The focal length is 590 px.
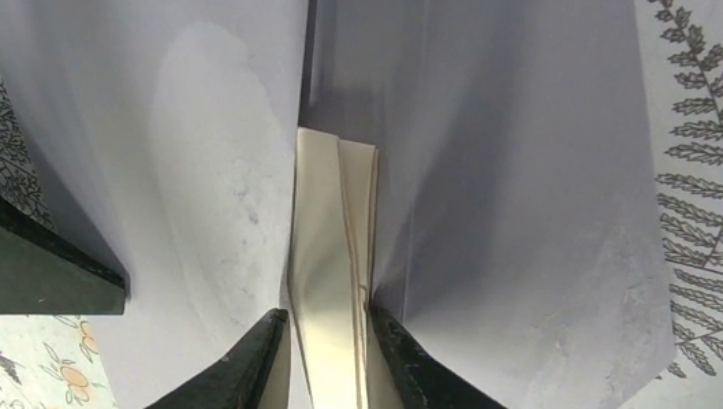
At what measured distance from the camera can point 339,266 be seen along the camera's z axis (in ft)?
0.462

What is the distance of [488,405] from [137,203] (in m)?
0.112

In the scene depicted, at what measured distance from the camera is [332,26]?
4.51 inches

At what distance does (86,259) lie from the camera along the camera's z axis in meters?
0.168

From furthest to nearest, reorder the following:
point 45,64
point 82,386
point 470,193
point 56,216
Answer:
point 82,386
point 56,216
point 45,64
point 470,193

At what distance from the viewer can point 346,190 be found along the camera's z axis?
0.428 ft

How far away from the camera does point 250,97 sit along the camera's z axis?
12.9cm

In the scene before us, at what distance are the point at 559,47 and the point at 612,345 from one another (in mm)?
67

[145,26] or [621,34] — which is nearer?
[621,34]

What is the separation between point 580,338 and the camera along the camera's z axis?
0.132 m

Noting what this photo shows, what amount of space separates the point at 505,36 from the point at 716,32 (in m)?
0.032

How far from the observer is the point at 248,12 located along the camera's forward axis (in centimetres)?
11.9

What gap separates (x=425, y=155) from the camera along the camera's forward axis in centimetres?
12.2

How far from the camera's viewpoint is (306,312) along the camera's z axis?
15.3cm

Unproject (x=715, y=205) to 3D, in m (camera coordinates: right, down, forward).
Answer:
(0.063, 0.000, 0.108)

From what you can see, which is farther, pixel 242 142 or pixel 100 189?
pixel 100 189

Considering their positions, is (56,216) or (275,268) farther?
(56,216)

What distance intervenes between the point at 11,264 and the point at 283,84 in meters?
0.096

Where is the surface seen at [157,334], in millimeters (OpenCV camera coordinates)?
(-66, 42, 186)

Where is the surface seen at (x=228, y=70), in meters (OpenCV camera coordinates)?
(-0.028, -0.028, 0.127)

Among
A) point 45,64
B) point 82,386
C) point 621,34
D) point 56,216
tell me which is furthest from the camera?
point 82,386

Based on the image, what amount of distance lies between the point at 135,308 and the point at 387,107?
0.113 meters
